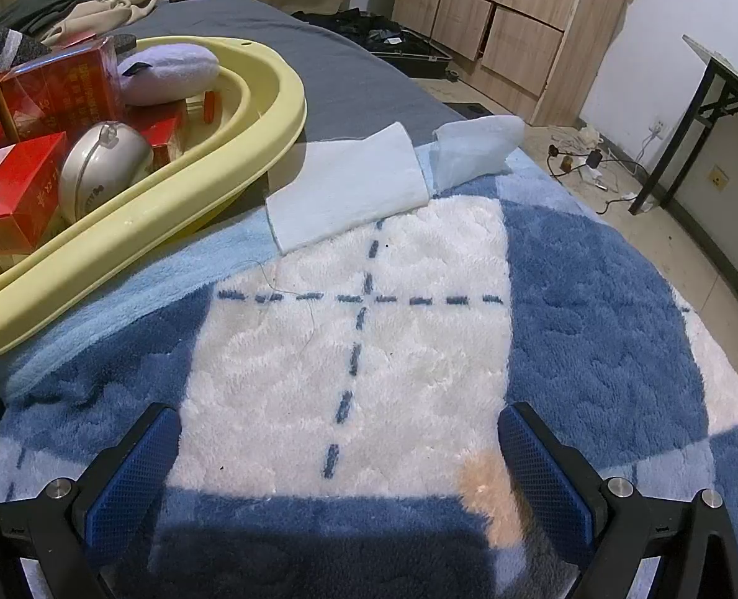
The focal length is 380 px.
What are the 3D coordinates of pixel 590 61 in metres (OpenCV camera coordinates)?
(1.024, -1.043, 1.268)

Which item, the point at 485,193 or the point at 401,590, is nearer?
the point at 401,590

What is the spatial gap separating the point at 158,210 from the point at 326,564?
11.0cm

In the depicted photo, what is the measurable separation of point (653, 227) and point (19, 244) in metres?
1.661

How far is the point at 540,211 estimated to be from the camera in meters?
0.171

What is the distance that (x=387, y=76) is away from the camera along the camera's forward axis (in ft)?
0.815

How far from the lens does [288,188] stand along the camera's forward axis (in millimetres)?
151

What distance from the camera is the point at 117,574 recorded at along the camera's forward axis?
6.5cm

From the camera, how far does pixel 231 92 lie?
168 millimetres

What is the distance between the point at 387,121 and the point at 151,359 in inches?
6.90

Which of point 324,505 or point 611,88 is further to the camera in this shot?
point 611,88

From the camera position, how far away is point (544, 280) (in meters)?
0.143

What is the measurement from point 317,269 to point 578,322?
0.101 meters

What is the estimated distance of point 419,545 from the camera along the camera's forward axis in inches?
3.27

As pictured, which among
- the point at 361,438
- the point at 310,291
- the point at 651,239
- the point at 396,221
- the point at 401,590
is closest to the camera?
the point at 401,590

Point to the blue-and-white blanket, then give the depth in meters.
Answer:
(354, 333), 0.120 meters

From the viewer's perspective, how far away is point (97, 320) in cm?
10.0

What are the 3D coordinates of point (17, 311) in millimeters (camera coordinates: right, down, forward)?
(-98, 3, 75)
